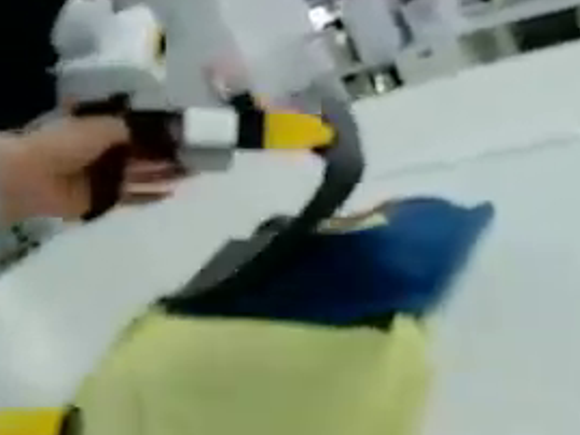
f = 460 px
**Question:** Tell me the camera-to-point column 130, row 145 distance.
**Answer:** 273 mm.

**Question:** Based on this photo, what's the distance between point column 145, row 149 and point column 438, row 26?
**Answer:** 2428 mm.

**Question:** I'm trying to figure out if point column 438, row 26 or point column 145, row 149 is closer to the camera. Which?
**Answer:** Point column 145, row 149.

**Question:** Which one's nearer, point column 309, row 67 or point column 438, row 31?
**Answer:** Point column 438, row 31.

